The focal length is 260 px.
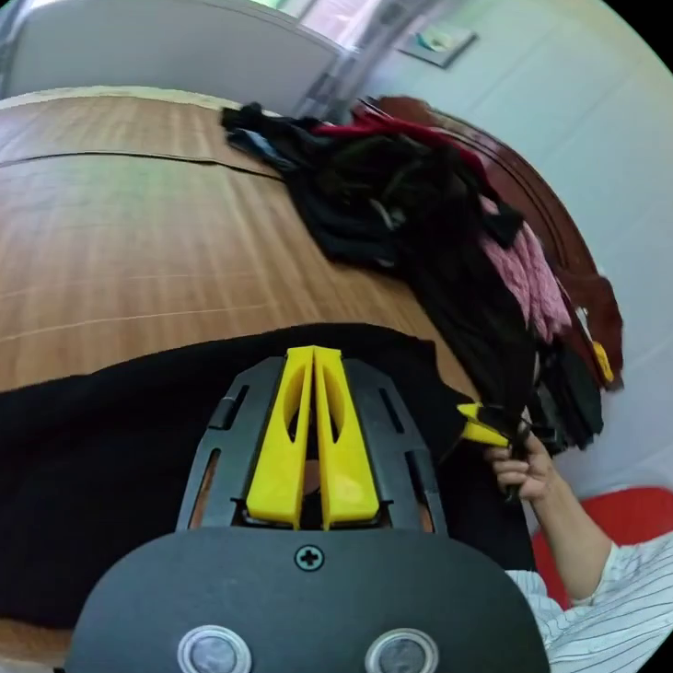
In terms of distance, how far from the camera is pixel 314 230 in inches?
20.33

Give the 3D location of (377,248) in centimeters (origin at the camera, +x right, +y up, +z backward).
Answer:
(9.4, 20.1, -57.5)

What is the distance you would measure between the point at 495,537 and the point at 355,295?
1.636ft

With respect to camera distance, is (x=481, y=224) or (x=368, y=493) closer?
(x=368, y=493)

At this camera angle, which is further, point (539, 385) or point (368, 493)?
point (539, 385)

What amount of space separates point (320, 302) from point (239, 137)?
1.873 feet

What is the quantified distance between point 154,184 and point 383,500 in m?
0.537

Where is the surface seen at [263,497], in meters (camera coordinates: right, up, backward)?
(-0.019, -0.042, -0.058)

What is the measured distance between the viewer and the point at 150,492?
0.135 m

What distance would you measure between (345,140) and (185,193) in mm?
507

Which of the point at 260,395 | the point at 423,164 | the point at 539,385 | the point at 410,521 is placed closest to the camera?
the point at 410,521

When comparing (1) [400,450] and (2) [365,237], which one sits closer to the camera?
(1) [400,450]

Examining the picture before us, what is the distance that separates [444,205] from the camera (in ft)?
1.758

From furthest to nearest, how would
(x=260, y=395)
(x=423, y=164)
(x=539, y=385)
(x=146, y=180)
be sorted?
1. (x=539, y=385)
2. (x=423, y=164)
3. (x=146, y=180)
4. (x=260, y=395)

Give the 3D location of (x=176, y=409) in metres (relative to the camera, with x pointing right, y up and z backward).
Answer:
(-0.127, -0.057, -0.177)

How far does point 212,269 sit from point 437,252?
0.516 metres

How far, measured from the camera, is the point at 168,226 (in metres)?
0.318

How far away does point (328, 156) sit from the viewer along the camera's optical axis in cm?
62.5

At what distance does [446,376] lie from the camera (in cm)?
51.6

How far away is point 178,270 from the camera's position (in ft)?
0.956

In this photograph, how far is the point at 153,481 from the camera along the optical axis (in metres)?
0.140

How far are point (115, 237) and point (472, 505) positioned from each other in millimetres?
694

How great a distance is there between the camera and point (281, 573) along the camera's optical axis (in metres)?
0.038
